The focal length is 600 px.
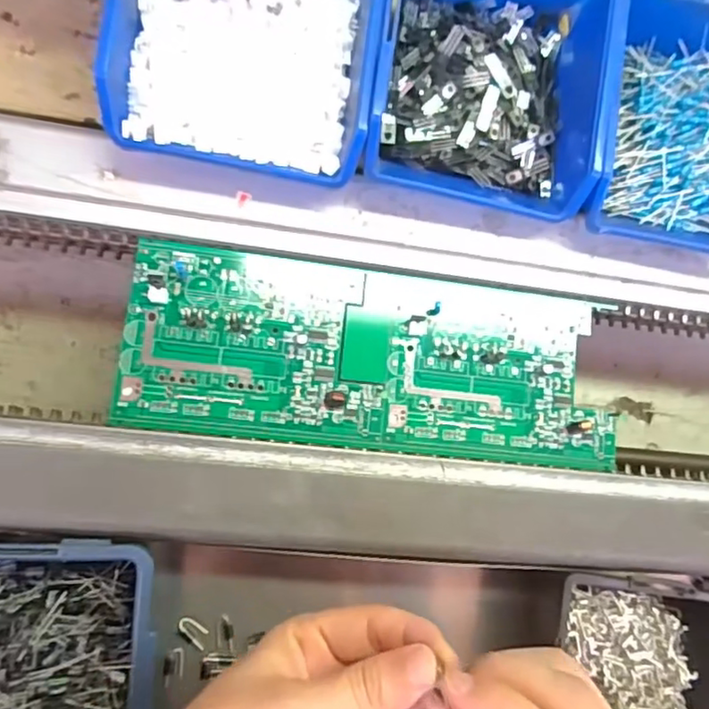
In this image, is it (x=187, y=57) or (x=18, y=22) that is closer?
(x=187, y=57)

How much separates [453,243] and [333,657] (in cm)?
20.9

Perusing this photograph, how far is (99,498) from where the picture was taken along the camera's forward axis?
0.285m

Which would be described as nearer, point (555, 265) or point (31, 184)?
point (31, 184)

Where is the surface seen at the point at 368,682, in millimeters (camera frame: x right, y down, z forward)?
(5, 110, 203)

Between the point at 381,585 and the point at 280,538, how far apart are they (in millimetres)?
215

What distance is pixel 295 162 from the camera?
29.9 cm

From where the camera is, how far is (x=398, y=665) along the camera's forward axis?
8.10 inches

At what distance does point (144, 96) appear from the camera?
0.284 metres

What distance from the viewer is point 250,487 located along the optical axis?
291mm

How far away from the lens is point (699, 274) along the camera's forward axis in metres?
0.343

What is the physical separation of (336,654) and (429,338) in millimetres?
164

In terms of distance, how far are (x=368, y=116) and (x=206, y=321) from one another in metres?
0.129

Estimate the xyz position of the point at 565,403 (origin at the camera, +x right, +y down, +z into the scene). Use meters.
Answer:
(0.119, 0.027, 0.333)

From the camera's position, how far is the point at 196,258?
0.317 metres

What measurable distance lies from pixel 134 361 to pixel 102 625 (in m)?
0.131

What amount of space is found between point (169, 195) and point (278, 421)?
12.8cm

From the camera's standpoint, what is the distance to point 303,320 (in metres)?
0.321

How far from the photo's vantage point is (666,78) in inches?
12.85

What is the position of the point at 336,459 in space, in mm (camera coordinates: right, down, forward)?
(-9, 53, 306)
